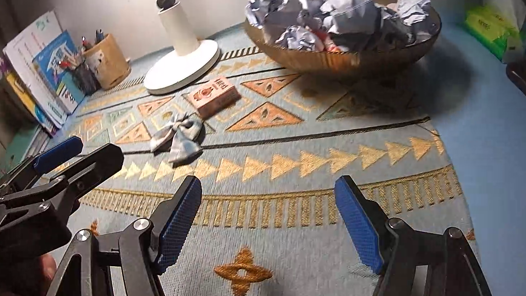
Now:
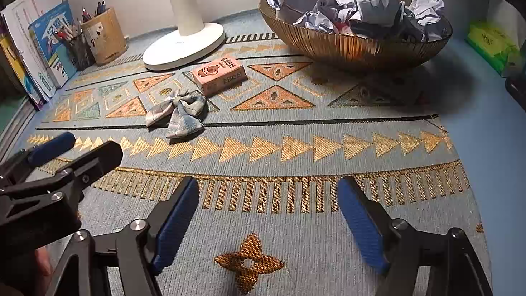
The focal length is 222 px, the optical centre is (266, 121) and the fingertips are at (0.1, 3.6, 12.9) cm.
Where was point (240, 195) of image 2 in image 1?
[234, 212]
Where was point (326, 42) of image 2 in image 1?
[306, 58]
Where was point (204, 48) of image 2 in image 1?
[199, 68]
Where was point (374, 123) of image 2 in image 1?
[361, 133]
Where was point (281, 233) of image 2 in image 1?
[270, 246]
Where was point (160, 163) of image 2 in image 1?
[165, 185]
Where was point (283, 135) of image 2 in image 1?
[273, 153]
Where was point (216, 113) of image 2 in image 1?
[212, 135]
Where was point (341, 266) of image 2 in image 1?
[324, 275]
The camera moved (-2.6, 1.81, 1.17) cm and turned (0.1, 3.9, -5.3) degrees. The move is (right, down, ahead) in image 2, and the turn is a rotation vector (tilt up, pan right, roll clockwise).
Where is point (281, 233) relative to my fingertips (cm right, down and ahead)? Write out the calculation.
Match in image 1: (270, 246)
Lens distortion: large, but it has little effect on this depth
With the camera's turn undone = (270, 246) rotated by (-0.1, -3.9, 5.3) degrees = (243, 246)
Shift in x = 243 - 281 = -38 px
Pixels from centre = 243 - 266 = -23 px
Depth = (focal length * move right - pixels from centre * move ahead) / shift = (222 * (-2.6) - (-23) * 1.17) / (-38) = (-577.2 - (-26.91)) / (-38) = -550.29 / (-38) = 14.5 cm
Right of the camera ≈ 1.1 cm
Down from the camera ≈ 8.1 cm
From the fingertips = (right, down, depth) - fingertips = (1.1, 8.1, 14.5) - (0.1, 3.6, 12.9) = (1.0, 4.5, 1.6) cm
Would closing now pinch that exact spot? no
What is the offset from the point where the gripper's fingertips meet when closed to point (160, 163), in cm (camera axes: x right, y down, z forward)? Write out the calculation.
Match in image 1: (165, 185)
Lens distortion: too large to triangulate
Depth ≈ 19.2 cm
Right of the camera ≈ -10.2 cm
Down from the camera ≈ 4.0 cm
From the fingertips = (right, down, depth) - fingertips = (-10.2, 4.0, 19.2) - (0.1, 3.6, 12.9) = (-10.3, 0.4, 6.3) cm
Would closing now pinch that exact spot? no
